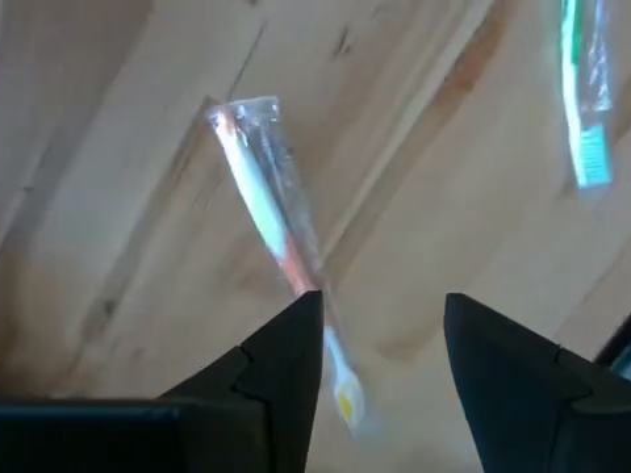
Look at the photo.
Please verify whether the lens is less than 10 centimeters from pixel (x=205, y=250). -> No
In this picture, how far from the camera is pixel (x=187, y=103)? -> 18.0 centimeters
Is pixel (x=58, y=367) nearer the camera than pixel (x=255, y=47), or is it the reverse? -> Pixel (x=255, y=47)
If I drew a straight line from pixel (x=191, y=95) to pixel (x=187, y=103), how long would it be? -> 0.4 centimeters
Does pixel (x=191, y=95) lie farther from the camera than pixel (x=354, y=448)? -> No
